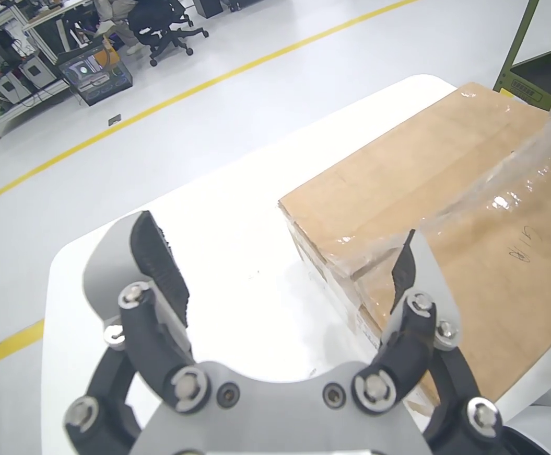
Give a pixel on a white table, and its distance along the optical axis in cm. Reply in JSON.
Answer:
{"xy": [231, 201], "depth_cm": 51.1}

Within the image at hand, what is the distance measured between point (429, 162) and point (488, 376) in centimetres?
20.2

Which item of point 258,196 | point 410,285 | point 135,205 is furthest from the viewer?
point 135,205

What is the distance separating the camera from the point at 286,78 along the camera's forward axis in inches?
72.75

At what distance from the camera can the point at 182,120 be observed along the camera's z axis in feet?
6.133

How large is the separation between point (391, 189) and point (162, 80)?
8.877 ft

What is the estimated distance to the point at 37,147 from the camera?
2.184 m

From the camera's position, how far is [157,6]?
2320 mm

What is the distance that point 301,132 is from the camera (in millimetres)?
561

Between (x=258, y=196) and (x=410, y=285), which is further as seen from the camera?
(x=258, y=196)

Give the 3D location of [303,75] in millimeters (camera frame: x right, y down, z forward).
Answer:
(213, -1152, 1828)

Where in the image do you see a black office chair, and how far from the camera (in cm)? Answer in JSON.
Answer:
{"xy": [160, 20], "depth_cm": 238.4}

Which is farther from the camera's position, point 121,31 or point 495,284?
point 121,31

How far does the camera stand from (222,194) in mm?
525

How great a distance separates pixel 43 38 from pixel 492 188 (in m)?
3.441

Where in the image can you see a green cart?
(532, 20)

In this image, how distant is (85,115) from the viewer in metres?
2.268

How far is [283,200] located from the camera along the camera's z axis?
0.911ft

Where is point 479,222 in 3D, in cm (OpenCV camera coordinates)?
(18.4, -0.4, 21.3)

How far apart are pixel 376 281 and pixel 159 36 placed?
134.06 inches
